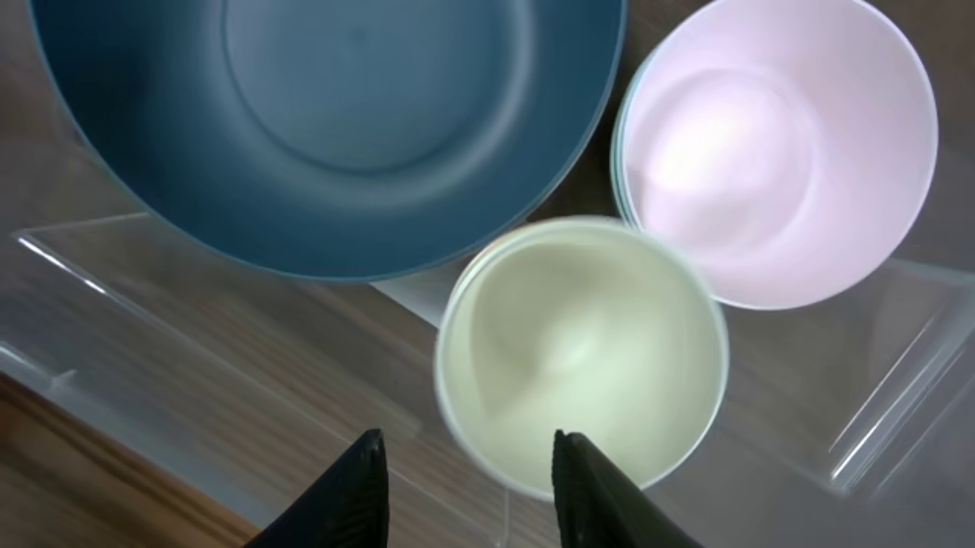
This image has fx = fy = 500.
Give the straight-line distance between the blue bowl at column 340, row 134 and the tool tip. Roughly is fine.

17 centimeters

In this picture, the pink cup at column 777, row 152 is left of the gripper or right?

right

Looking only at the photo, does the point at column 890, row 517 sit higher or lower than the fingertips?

lower

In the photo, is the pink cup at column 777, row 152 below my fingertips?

no

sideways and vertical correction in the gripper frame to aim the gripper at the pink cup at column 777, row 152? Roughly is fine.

13 centimeters right and 3 centimeters up

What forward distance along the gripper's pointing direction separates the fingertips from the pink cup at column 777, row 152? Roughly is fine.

16 centimeters

